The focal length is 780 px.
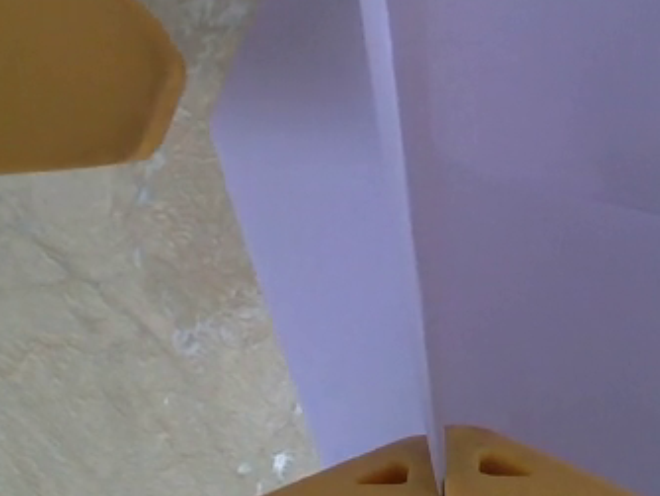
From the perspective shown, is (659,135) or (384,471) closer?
(384,471)

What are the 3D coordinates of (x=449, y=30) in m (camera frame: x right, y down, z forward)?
(0.020, -0.036, 0.126)

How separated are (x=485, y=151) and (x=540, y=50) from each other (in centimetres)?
1.8

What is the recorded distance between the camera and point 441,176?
0.409 feet

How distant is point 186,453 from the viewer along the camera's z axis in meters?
0.151

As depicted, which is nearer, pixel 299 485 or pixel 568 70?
pixel 299 485

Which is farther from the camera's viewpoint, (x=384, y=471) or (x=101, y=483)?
(x=101, y=483)

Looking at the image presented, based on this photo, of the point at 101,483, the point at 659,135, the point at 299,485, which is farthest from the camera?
the point at 101,483

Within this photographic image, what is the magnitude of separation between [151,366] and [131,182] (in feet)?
0.123

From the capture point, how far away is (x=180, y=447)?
0.500ft

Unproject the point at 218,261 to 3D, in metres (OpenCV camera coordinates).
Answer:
(-0.020, 0.002, 0.151)

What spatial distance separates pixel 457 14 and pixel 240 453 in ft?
0.280

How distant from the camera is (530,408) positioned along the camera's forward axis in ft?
0.371

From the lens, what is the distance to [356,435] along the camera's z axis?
131 millimetres

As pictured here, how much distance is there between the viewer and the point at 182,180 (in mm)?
158

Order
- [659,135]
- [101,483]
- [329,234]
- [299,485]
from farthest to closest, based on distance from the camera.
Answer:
1. [101,483]
2. [329,234]
3. [659,135]
4. [299,485]

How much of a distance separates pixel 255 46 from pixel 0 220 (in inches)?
3.10

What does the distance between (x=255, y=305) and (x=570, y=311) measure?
2.31 inches

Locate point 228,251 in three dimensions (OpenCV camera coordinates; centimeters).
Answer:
(-1.8, 0.0, 15.0)

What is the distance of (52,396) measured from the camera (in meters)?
0.174

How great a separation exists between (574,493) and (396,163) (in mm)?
68

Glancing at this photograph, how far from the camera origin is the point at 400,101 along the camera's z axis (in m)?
0.130

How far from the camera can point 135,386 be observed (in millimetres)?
160
